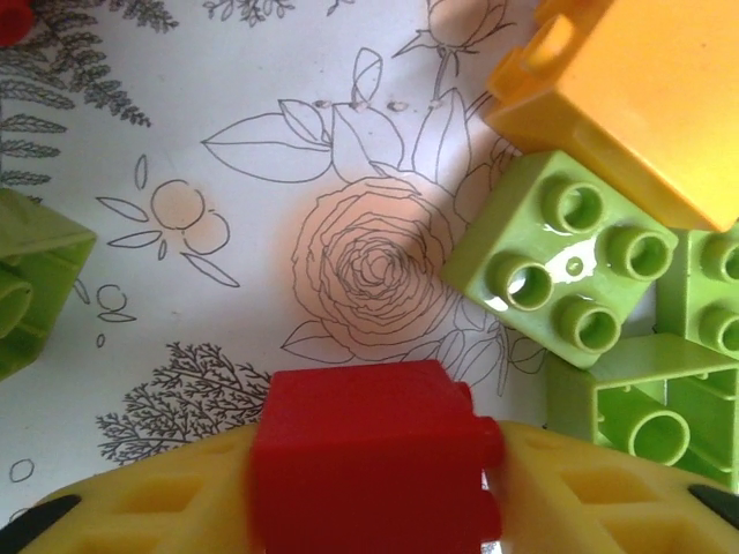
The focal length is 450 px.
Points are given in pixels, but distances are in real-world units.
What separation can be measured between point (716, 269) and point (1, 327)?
0.459 ft

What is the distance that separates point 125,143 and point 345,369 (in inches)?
2.58

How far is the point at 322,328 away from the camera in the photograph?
10.1cm

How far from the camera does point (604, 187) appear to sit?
82 mm

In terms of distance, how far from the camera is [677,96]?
0.07 metres

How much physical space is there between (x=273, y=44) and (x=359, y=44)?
17 mm

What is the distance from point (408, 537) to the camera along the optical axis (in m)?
0.07

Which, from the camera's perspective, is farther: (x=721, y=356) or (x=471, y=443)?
(x=721, y=356)

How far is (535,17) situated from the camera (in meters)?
0.09

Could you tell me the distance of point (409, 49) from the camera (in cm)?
9.2

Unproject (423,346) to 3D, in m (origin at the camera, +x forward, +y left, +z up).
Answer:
(0.104, -0.012, -0.016)

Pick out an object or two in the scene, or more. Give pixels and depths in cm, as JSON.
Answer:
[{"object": "red lego", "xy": [370, 456], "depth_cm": 7.1}]

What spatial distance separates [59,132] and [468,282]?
0.09m

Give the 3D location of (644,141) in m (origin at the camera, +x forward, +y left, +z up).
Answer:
(0.069, -0.042, 0.021)

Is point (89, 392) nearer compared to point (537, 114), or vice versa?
point (537, 114)

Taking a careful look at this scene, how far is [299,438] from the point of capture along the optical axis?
0.07 meters

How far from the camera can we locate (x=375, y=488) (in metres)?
0.07

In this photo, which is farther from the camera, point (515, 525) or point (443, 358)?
point (443, 358)
